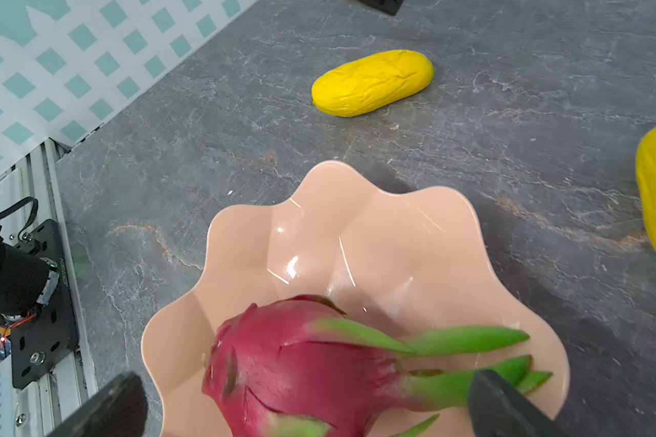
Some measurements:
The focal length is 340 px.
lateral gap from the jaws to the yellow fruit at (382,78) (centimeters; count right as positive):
8
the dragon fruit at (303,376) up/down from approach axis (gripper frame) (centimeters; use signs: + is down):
7
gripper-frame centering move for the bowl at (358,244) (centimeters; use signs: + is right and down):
[4, 7]
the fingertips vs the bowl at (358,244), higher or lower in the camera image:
lower
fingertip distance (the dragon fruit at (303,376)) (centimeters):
9
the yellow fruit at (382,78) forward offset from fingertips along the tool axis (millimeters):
291
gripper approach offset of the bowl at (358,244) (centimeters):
17
